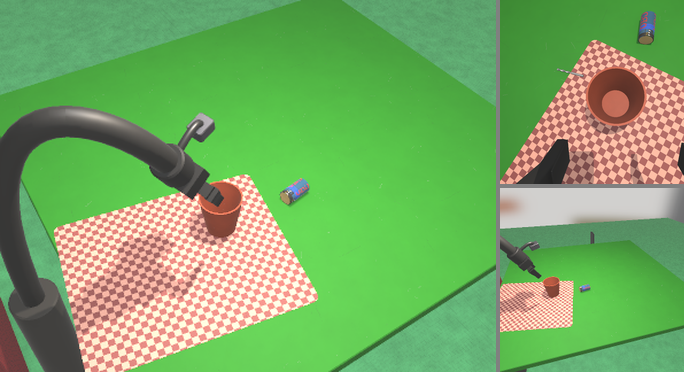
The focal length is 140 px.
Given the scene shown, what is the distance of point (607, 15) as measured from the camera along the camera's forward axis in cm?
34.1

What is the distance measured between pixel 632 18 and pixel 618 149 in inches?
11.82

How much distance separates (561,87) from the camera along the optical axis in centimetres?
31.6

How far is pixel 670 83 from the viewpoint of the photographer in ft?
0.92

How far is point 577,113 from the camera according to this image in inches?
11.69

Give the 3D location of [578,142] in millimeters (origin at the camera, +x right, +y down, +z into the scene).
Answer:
(-26, 101, 283)

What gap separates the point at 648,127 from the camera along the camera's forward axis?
0.27 metres

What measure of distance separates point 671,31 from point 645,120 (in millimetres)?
217

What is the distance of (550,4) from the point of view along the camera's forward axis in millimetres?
375

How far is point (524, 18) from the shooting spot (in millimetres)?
377

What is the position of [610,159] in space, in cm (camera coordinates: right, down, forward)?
(3.6, 13.2, 26.5)

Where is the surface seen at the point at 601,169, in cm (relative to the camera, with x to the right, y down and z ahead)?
(2.0, 14.8, 26.4)

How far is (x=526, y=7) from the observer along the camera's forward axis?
0.39m

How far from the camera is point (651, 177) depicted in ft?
0.81
